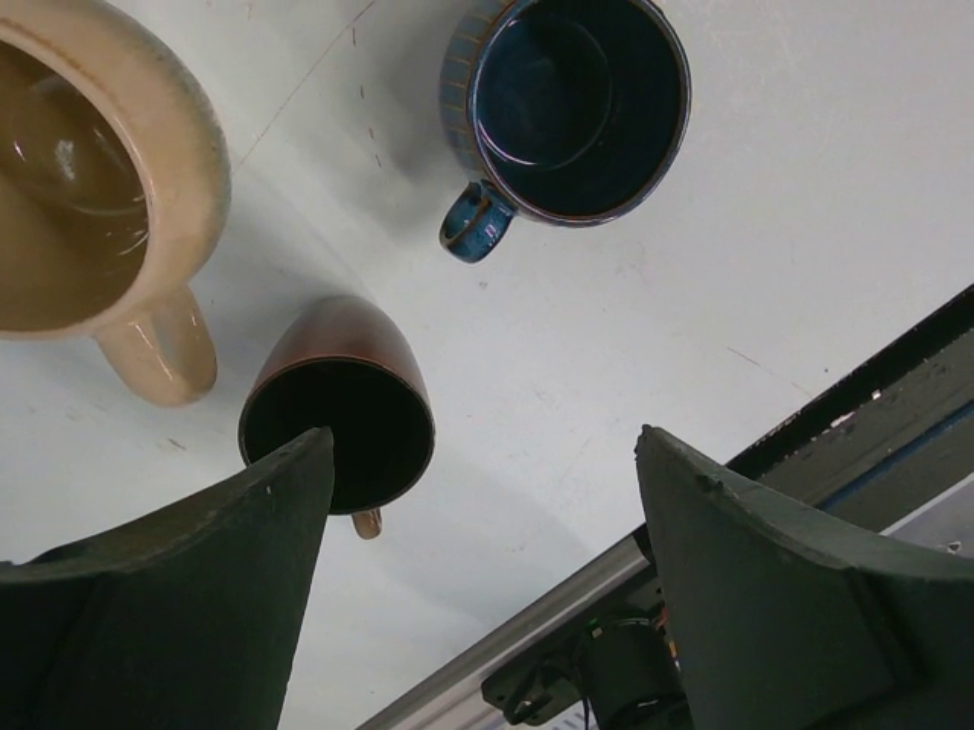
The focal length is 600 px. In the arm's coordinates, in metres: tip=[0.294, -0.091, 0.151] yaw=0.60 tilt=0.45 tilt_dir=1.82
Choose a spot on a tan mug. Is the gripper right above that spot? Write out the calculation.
Tan mug: pixel (76, 168)
Where the gripper would land: (438, 272)
Offset right in the picture ≈ -0.135 m
Offset up in the picture ≈ 0.052 m
Picture right, in the arm's axes = (cos(yaw), sin(yaw)) = (cos(0.60), sin(0.60)) = (0.825, 0.565)
Picture up, in the arm's axes = (-sin(yaw), cos(yaw)) = (-0.565, 0.825)
Move = offset right * picture right + offset up * picture up = -0.135 * (0.825, 0.565) + 0.052 * (-0.565, 0.825) = (-0.141, -0.033) m
Target = tip + move = (0.294, -0.091) + (-0.141, -0.033) = (0.153, -0.124) m
Distance to move = sqrt((-0.141)^2 + (-0.033)^2) = 0.145 m
Lined up (within 0.02 m)? 0.145 >= 0.02, so no
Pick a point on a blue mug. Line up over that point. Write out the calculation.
Blue mug: pixel (566, 107)
Where the gripper would land: (438, 272)
Offset right in the picture ≈ 0.055 m
Offset up in the picture ≈ 0.070 m
Picture right, in the arm's axes = (cos(yaw), sin(yaw)) = (cos(0.60), sin(0.60)) = (0.825, 0.565)
Picture up, in the arm's axes = (-sin(yaw), cos(yaw)) = (-0.565, 0.825)
Move = offset right * picture right + offset up * picture up = 0.055 * (0.825, 0.565) + 0.070 * (-0.565, 0.825) = (0.006, 0.089) m
Target = tip + move = (0.294, -0.091) + (0.006, 0.089) = (0.300, -0.002) m
Distance to move = sqrt(0.006^2 + 0.089^2) = 0.089 m
Lined up to begin with (within 0.02 m)? 0.089 >= 0.02, so no
